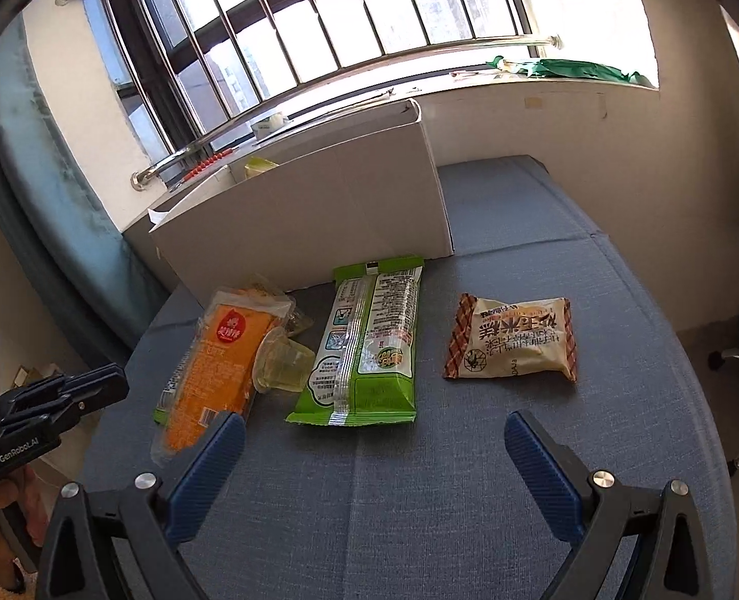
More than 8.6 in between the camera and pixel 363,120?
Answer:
Yes.
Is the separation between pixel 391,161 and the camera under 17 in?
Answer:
Yes.
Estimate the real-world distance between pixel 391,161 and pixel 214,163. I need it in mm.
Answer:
About 656 mm.
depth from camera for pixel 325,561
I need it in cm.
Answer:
About 11.5 cm.
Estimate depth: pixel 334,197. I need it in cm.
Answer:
About 23.5 cm.
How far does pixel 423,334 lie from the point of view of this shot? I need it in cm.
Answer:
About 20.9 cm.
